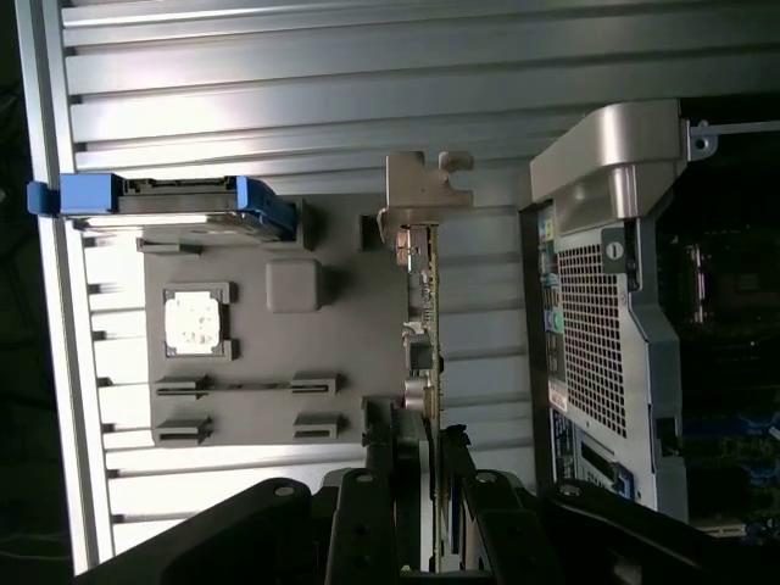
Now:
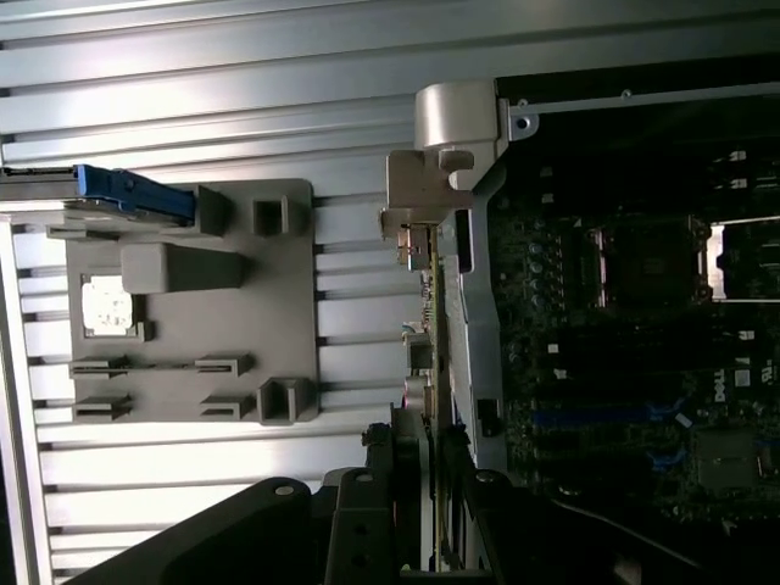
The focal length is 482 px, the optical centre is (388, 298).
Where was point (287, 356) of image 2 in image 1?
[380, 374]
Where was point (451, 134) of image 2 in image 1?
[631, 154]
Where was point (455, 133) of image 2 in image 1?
[635, 153]
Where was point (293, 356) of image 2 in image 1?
[386, 374]
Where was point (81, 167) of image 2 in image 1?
[241, 179]
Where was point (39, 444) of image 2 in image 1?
[107, 471]
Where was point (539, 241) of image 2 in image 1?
hidden
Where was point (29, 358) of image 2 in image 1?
[98, 379]
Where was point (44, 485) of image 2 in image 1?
[111, 515]
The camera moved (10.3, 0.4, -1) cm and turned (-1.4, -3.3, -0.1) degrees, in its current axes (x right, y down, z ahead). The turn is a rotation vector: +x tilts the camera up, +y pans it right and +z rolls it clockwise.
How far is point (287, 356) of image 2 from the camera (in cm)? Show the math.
Match in image 1: (380, 374)
Lens distortion: small
With the camera's turn undone = (380, 374) rotated by (1.4, 3.3, 0.1) degrees = (408, 362)
Disparity in x = 408 − 287 = 121 px
Pixels from centre = 408 − 388 = 20 px
Depth = (focal length × move right − pixels from centre × move ahead) / disparity = (482 × 10.3 − 20 × (-1)) / 121 = (4964.6 − (-20)) / 121 = 4984.6 / 121 = 41.2 cm
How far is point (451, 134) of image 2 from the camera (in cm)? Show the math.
Match in image 1: (631, 154)
Lens distortion: small
With the camera's turn undone = (631, 154) rotated by (1.4, 3.3, 0.1) degrees = (669, 137)
Disparity in x = 669 − 451 = 218 px
Pixels from centre = 669 − 388 = 281 px
Depth = (focal length × move right − pixels from centre × move ahead) / disparity = (482 × 10.3 − 281 × (-1)) / 218 = (4964.6 − (-281)) / 218 = 5245.6 / 218 = 24.1 cm
